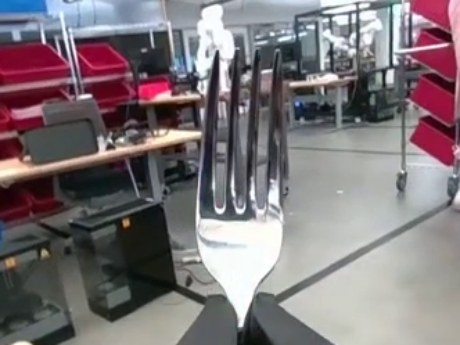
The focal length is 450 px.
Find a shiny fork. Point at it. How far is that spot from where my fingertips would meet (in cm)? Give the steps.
Where the fingertips would meet: at (243, 311), depth ≈ 10.9 cm
Shiny fork: at (239, 200), depth ≈ 12.0 cm
Forward = object depth - fingertip depth = 12.0 - 10.9 = 1.1 cm
Right of the fingertips ≈ 0.0 cm
Down from the fingertips ≈ -2.8 cm
Distance = sqrt(forward^2 + right^2 + down^2) = sqrt(1.1^2 + 0.0^2 + (-2.8)^2) = 3.0 cm
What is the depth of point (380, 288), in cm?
224.7
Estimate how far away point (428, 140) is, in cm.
347.4
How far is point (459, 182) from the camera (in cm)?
339.8
